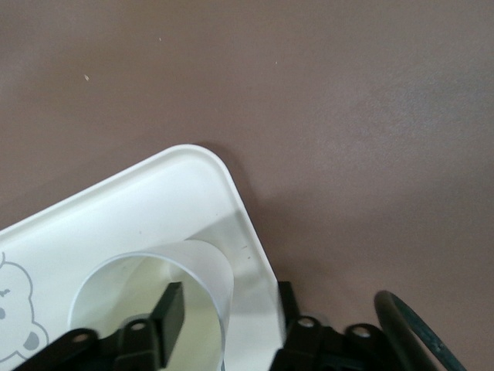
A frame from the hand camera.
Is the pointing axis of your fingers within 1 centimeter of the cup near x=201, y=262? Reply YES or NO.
NO.
